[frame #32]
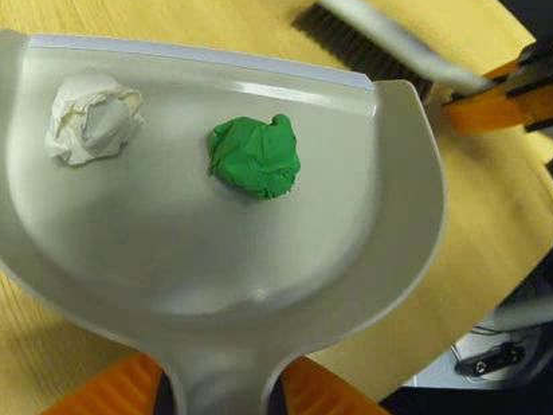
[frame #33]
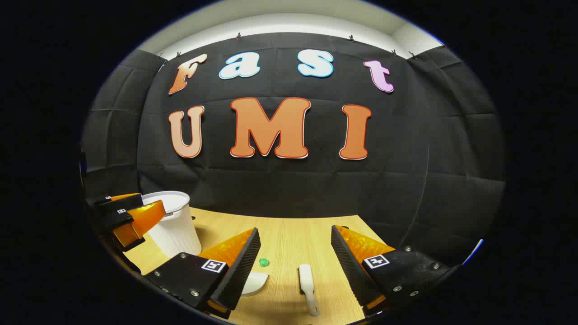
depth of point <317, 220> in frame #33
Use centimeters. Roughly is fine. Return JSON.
{"estimate_cm": 72}

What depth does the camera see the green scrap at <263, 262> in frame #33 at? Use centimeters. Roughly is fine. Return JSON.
{"estimate_cm": 37}

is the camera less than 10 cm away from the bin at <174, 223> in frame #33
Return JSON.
{"estimate": false}

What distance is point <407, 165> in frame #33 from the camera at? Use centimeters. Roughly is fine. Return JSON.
{"estimate_cm": 63}

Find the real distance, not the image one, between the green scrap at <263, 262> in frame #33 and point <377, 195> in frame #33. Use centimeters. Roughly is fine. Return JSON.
{"estimate_cm": 68}

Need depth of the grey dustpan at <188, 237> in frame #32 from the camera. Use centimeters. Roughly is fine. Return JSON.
{"estimate_cm": 17}

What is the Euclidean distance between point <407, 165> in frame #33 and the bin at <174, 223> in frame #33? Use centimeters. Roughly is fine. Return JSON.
{"estimate_cm": 108}

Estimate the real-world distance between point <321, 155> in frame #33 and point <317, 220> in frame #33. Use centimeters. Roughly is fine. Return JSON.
{"estimate_cm": 39}

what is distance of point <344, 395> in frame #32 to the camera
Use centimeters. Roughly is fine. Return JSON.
{"estimate_cm": 11}

